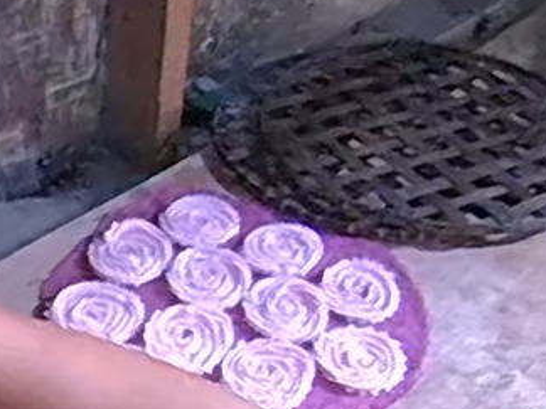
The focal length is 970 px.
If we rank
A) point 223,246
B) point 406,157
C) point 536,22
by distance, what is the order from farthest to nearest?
point 536,22 → point 406,157 → point 223,246

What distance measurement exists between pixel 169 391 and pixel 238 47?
37.20 inches

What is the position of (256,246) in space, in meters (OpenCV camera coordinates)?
(-0.016, 0.041, 0.943)

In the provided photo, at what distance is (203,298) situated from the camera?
2.878 ft

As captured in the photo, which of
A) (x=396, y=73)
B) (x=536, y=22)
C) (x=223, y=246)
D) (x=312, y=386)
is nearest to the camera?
(x=312, y=386)

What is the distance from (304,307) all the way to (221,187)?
0.205 m

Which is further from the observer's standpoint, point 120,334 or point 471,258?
point 471,258

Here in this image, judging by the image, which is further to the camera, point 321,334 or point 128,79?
point 128,79

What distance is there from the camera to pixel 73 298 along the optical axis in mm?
871

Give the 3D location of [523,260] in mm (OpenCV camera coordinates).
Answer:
(252, 56, 968)

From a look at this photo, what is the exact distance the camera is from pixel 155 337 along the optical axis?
83.6cm

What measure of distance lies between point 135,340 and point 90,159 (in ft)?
1.305

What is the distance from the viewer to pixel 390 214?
0.983 meters

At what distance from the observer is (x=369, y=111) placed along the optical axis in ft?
3.855

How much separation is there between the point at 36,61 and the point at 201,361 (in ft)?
1.406

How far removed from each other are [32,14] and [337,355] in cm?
49.5

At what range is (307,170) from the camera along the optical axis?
1.048 metres

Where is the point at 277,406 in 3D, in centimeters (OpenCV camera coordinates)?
(0.3, 16.5, 78.8)

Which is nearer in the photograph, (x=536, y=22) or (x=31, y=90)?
(x=31, y=90)

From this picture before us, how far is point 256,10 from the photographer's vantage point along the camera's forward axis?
4.374 ft

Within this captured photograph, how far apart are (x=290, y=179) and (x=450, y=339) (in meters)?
0.265

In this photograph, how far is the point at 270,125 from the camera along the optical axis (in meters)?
1.136

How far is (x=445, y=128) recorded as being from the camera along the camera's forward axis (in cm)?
114.8
